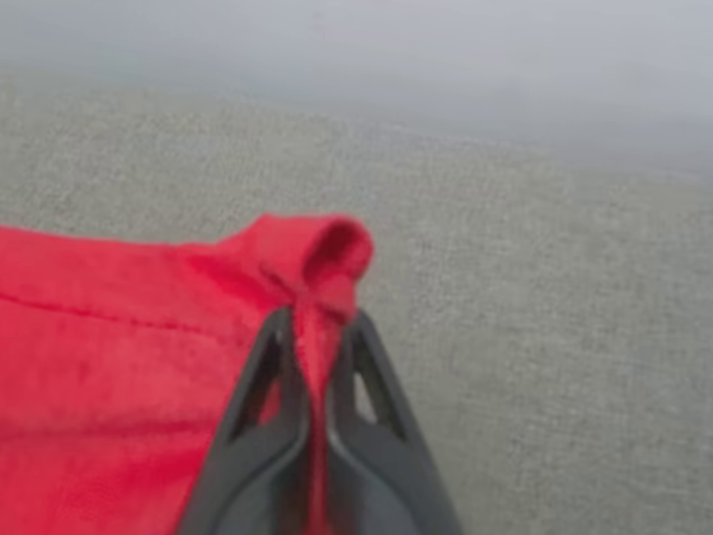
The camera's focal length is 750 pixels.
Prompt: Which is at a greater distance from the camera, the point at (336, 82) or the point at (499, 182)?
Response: The point at (336, 82)

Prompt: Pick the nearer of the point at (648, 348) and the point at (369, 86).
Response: The point at (648, 348)

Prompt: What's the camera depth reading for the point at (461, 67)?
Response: 19.0 in

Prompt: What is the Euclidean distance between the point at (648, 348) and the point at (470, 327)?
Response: 2.5 in

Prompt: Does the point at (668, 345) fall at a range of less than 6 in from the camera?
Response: No

